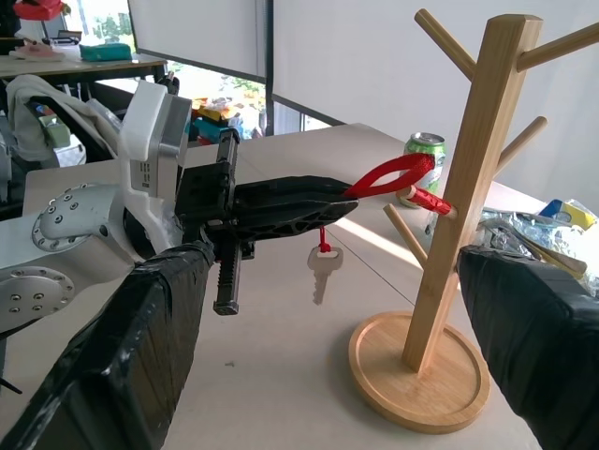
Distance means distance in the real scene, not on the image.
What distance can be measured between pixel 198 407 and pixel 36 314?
0.140m

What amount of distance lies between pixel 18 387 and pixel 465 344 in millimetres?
389

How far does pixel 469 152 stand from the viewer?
8.93 inches

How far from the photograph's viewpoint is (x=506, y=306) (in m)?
0.077

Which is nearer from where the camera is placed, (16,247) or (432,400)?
(16,247)

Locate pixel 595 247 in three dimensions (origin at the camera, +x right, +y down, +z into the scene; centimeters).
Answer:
(36.0, 2.6, 43.4)

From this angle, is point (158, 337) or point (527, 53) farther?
point (527, 53)

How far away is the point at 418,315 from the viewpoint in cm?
29.1

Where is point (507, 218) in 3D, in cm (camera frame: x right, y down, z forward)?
(26.1, -0.8, 44.5)

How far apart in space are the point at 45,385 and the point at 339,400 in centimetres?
28.8

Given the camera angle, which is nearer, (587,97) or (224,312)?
(224,312)

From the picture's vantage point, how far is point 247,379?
32.0 centimetres

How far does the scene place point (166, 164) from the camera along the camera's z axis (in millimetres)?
166

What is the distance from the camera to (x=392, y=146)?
84.3 cm

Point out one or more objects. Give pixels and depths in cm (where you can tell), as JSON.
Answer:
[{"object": "light-wood tree stand", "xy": [465, 201], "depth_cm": 23.5}, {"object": "thin red keychain strap", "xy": [398, 175]}]

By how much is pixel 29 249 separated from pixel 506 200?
0.679 metres

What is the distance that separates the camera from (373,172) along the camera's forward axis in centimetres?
20.0

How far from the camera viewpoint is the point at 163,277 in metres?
0.072
